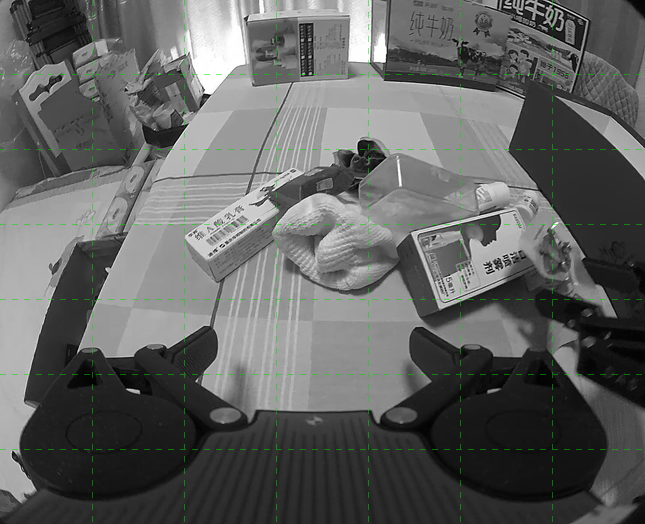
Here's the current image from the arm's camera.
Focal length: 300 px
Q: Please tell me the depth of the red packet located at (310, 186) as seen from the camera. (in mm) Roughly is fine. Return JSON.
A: {"result_mm": 221}
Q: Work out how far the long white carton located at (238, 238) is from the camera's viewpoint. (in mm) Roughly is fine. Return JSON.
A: {"result_mm": 220}
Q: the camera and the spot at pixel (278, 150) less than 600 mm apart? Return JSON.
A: {"result": true}
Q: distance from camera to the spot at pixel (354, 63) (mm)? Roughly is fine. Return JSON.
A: {"result_mm": 569}
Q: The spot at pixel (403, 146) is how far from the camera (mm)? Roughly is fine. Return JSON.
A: {"result_mm": 346}
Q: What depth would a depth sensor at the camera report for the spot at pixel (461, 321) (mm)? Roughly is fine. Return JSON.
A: {"result_mm": 199}
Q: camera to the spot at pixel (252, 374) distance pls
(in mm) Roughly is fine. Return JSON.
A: {"result_mm": 180}
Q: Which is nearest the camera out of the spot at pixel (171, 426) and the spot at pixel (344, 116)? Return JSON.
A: {"result": "spot at pixel (171, 426)"}
